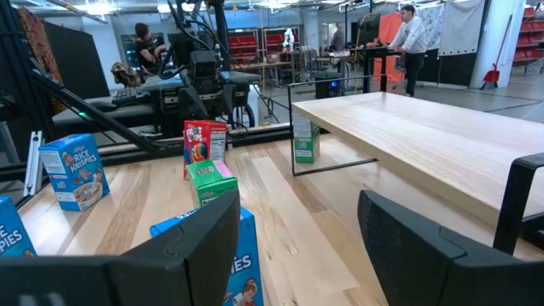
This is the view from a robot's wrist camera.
The camera's distance to the surface at 212,112 comes out to 59.3 cm.
Between the surface at 503,21 and the surface at 352,208, the greater distance from the camera belongs to the surface at 503,21.
Along the camera's viewing axis, the surface at 250,36 is 378.9 cm out.
Along the camera's viewing axis, the surface at 159,158 is 65.5 cm out.
The nearer to the camera, of the surface at 307,266 and the surface at 399,222, is the surface at 399,222.
Measured in 3D, the distance from the surface at 212,112 to the surface at 352,208 is 34.9 cm.
